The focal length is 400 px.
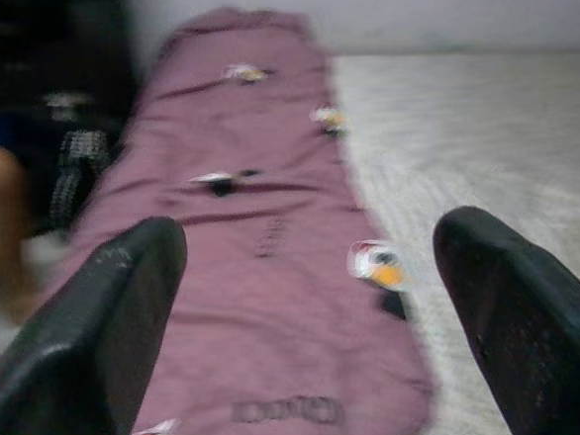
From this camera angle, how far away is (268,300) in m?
0.51

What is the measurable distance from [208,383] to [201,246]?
21.6 centimetres

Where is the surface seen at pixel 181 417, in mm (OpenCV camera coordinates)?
(-102, 189, 381)

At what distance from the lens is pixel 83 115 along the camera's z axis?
3.414ft

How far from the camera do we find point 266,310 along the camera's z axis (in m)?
0.49

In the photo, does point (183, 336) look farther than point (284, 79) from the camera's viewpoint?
No

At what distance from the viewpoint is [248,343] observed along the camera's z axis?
0.45 metres

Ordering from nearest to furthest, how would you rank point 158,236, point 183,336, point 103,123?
point 158,236 → point 183,336 → point 103,123

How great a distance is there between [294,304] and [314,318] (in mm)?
32

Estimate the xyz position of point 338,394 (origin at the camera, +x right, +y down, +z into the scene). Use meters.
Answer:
(0.046, 0.166, 0.379)

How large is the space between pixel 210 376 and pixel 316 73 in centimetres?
86.5

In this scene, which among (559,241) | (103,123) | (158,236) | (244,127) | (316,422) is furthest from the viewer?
(103,123)

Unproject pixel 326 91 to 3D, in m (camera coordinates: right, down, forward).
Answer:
(0.089, -0.315, 1.003)

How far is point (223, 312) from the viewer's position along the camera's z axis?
1.604 ft

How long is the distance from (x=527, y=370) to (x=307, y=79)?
1.05 meters

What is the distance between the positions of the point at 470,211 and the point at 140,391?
0.265 feet

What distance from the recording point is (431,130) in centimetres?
90.0

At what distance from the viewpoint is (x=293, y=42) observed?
1150 millimetres

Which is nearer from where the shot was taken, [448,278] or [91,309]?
[91,309]

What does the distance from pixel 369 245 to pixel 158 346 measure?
513 millimetres

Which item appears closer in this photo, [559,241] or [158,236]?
[158,236]

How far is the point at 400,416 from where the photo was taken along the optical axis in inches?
15.24

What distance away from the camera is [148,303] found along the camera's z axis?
7.9 centimetres
